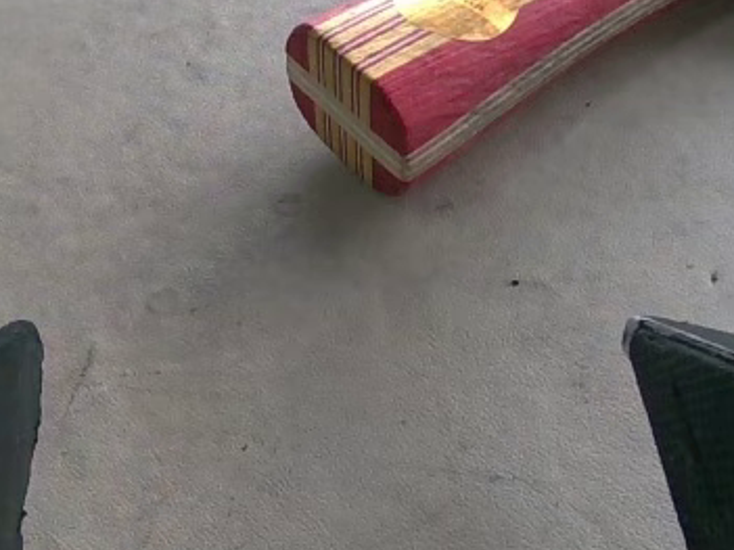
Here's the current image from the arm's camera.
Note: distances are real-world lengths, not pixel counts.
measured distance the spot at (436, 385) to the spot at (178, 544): 0.044 m
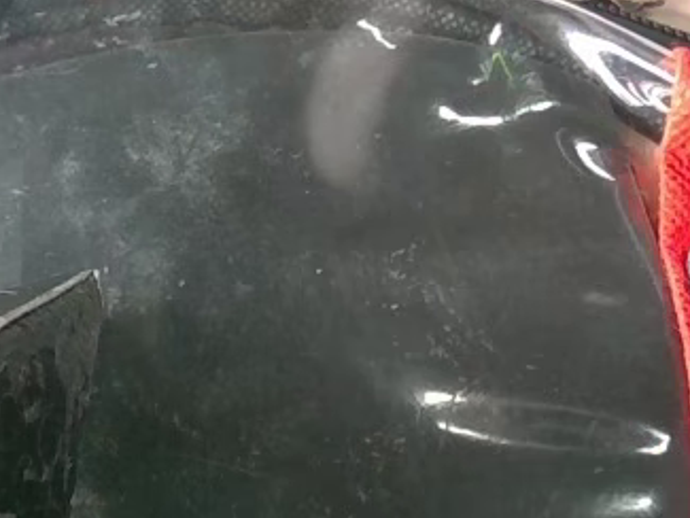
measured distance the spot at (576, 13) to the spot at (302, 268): 0.046 m
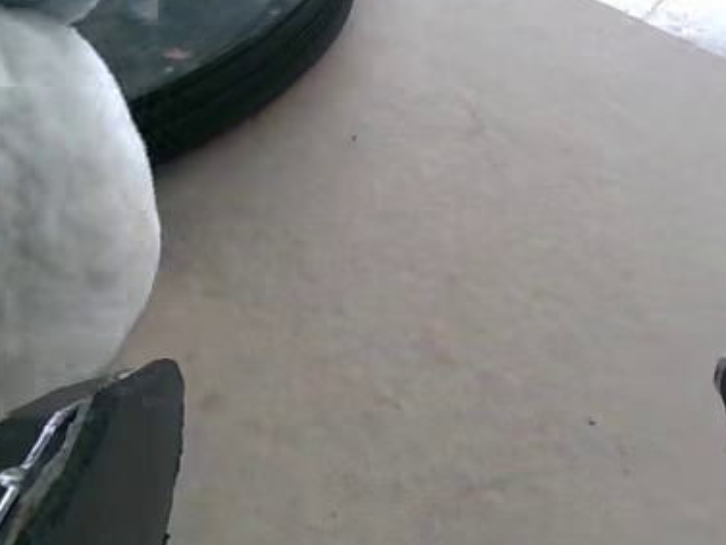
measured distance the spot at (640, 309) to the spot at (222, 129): 0.116 m
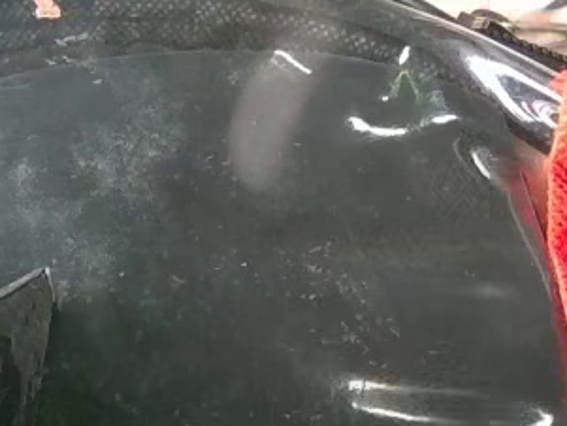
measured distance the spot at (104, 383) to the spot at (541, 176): 0.066 m
